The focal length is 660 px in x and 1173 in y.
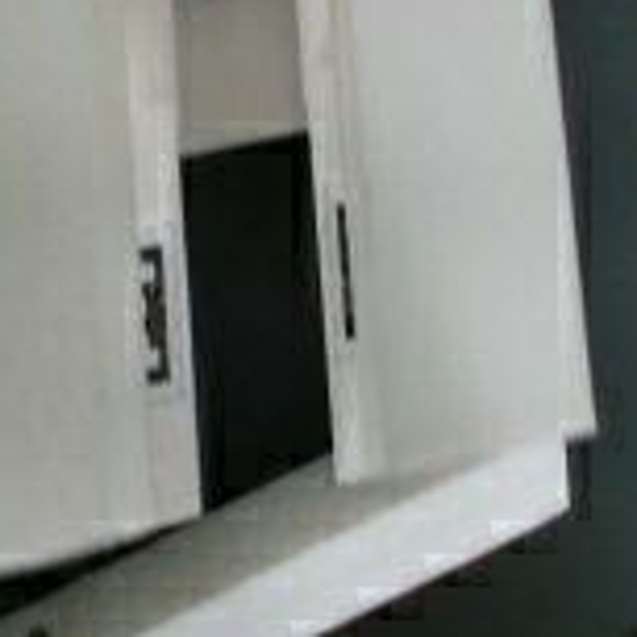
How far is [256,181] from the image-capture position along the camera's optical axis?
0.720ft

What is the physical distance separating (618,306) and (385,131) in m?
0.161

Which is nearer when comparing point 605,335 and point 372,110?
point 372,110

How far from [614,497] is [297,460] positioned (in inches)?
4.93

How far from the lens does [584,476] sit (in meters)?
0.258

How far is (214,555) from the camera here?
0.229m

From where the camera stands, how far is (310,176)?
0.221 meters

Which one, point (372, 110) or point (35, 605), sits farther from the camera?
point (35, 605)

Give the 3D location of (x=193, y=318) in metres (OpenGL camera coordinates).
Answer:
(-0.043, 0.000, -0.227)

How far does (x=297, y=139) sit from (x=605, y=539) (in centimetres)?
15.4

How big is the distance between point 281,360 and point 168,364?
0.223 ft

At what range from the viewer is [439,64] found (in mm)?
114

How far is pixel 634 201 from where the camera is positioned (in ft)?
0.773

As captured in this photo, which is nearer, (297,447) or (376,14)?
(376,14)

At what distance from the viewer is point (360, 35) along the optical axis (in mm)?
115

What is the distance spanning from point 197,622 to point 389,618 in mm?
82

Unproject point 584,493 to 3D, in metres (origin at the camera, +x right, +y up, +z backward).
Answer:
(0.104, -0.038, -0.260)

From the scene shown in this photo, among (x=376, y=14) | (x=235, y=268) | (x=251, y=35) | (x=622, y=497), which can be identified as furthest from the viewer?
(x=622, y=497)

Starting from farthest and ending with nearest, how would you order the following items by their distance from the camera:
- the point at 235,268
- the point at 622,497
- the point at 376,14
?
the point at 622,497, the point at 235,268, the point at 376,14

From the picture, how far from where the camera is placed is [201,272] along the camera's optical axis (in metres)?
0.224

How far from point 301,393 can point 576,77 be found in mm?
111

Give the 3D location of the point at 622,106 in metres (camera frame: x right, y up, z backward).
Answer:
(0.103, 0.040, -0.228)

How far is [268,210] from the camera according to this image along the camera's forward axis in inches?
8.74
